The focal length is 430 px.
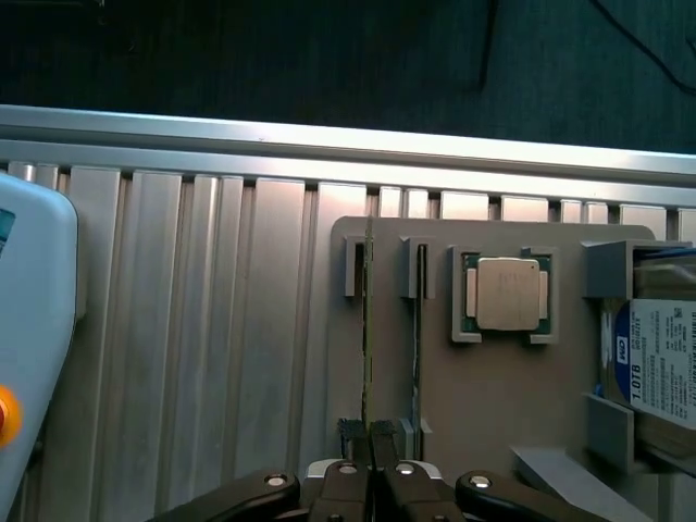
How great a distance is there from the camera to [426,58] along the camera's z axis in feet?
3.834

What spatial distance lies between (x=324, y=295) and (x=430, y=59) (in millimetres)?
1099

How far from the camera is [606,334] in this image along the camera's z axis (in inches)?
10.05

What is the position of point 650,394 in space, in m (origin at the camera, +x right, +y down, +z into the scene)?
(0.157, 0.066, 0.218)

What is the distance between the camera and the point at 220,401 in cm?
26.8

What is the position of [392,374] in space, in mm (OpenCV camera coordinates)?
(28, 67, 263)

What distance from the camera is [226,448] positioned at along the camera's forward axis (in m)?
0.266

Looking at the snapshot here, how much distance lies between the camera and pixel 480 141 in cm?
28.2

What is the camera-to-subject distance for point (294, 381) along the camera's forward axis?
10.59 inches

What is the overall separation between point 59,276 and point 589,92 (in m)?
1.361

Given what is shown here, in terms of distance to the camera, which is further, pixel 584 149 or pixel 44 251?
pixel 584 149

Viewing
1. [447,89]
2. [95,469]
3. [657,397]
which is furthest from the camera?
[447,89]

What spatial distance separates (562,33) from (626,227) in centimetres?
119.8

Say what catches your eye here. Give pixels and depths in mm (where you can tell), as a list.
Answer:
- ram (369,315)
- grey holder (489,413): 263 mm

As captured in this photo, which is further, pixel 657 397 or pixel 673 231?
pixel 673 231

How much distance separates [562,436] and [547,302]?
0.281ft

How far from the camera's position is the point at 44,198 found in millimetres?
231

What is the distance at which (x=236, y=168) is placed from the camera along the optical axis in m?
0.277
